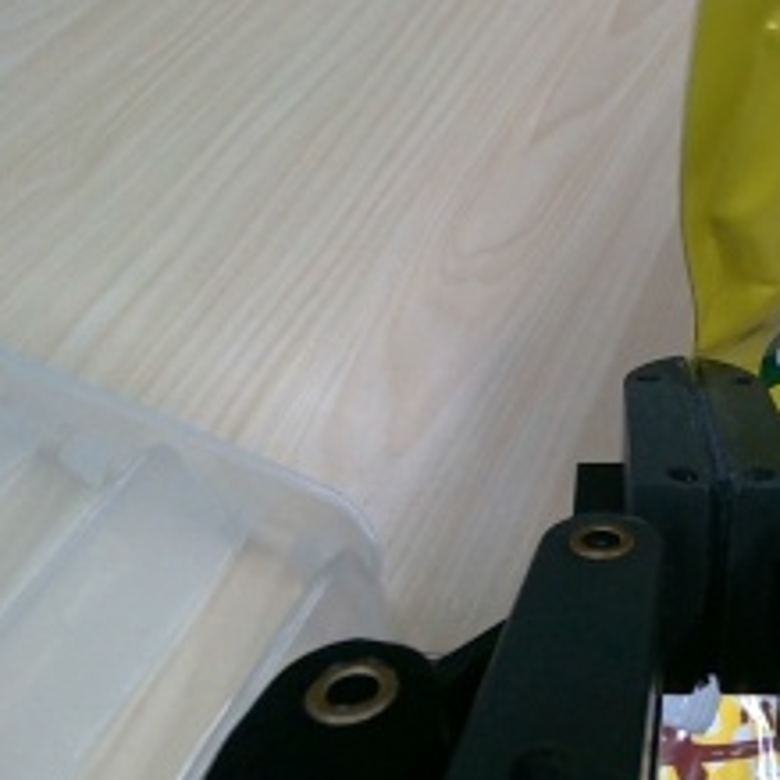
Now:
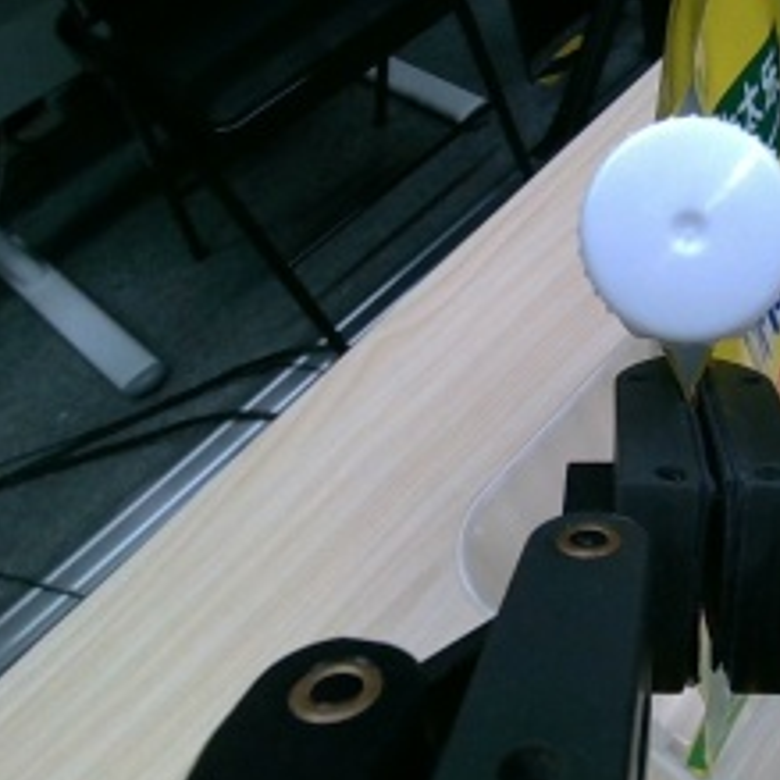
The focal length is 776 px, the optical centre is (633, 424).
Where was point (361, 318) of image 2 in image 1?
out of view
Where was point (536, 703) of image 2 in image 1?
on the gripper
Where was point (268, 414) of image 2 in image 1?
out of view
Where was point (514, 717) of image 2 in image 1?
on the gripper
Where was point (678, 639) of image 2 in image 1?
on the gripper
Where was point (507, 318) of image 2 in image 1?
out of view
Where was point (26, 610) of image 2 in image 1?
out of view
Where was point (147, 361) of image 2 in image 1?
out of view
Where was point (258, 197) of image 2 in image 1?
out of view
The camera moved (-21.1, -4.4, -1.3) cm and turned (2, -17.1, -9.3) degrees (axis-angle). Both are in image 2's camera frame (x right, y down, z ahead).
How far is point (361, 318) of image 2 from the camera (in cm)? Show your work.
In image 1: out of view, so can't triangulate
Depth by eye ≈ 122.0 cm
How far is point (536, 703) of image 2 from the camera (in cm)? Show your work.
In image 1: it moves with the camera, so can't triangulate
Depth by eye ≈ 5.5 cm
